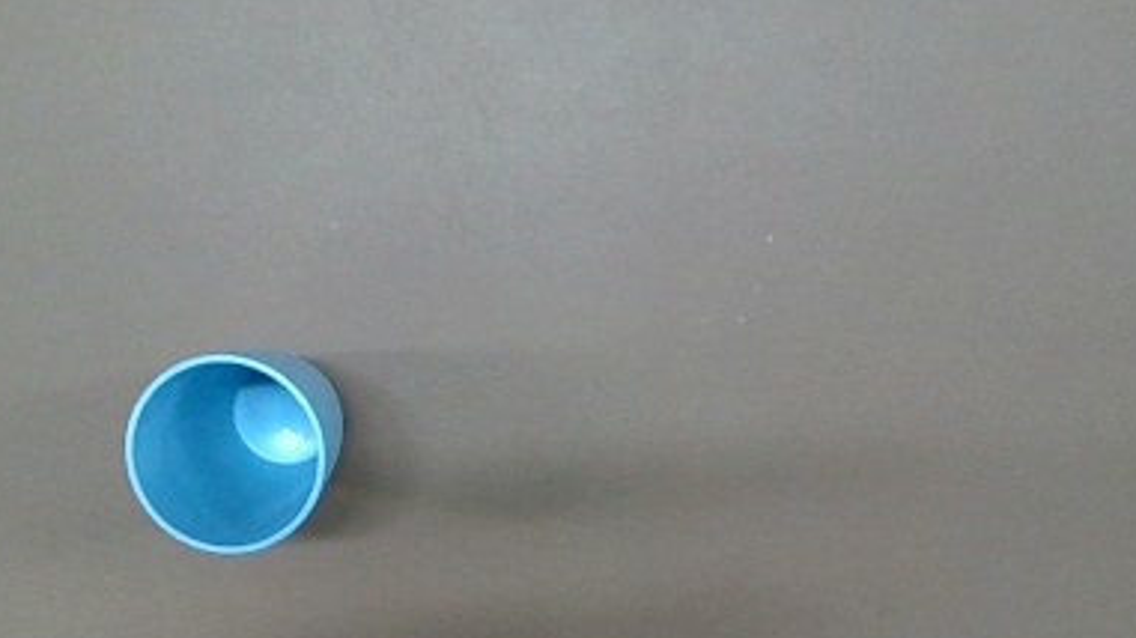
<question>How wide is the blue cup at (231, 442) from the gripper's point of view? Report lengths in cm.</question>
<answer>8.4 cm, roughly.</answer>
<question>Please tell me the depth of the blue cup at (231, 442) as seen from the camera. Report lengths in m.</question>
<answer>Its depth is about 0.544 m.</answer>
